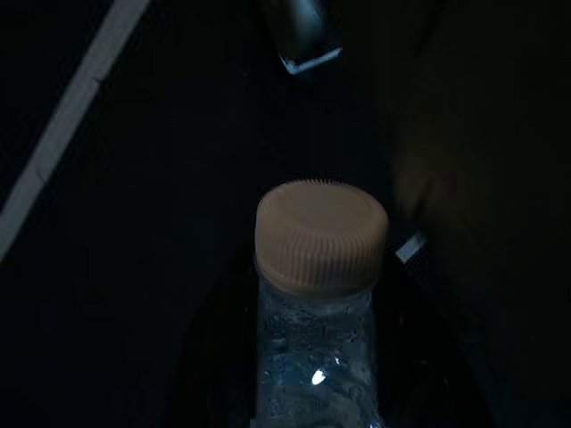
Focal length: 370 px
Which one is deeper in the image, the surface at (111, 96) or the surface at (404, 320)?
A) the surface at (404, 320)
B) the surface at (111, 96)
B) the surface at (111, 96)
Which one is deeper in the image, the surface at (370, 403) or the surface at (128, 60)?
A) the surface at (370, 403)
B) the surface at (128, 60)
B) the surface at (128, 60)
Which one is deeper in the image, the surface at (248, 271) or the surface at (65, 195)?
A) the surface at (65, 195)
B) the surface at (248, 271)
A) the surface at (65, 195)
